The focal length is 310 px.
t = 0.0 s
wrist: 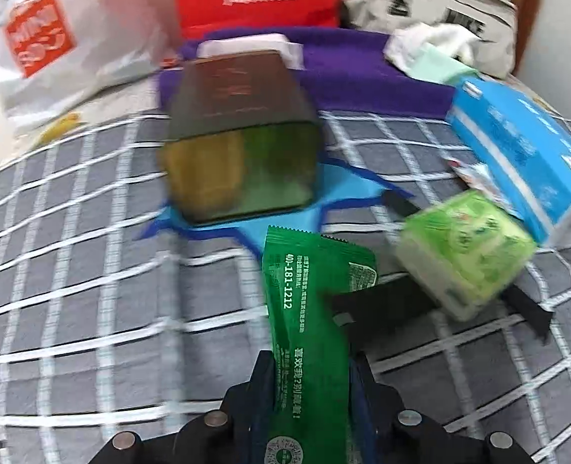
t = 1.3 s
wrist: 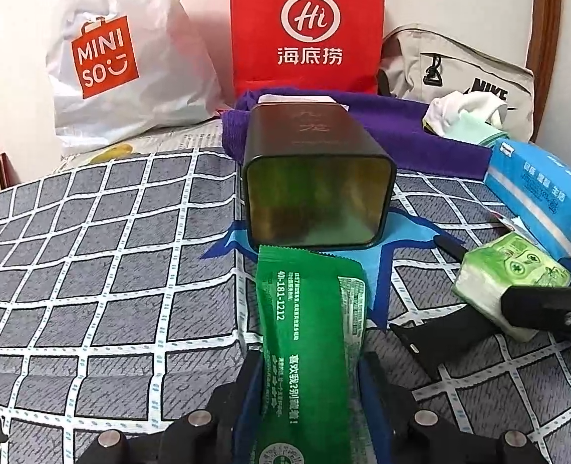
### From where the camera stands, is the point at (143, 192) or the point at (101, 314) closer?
the point at (101, 314)

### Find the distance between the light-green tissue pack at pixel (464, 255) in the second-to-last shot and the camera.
12.5 centimetres

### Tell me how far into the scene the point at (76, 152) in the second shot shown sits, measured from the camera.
37.3 centimetres

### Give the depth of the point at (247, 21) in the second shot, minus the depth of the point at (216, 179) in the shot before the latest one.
21.9 centimetres

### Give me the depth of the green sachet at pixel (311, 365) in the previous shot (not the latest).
10.9 centimetres

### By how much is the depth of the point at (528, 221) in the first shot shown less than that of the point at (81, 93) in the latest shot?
13.9 centimetres

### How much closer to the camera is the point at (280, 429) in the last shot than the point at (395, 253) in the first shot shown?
6.7 centimetres

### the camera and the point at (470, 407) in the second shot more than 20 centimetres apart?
no

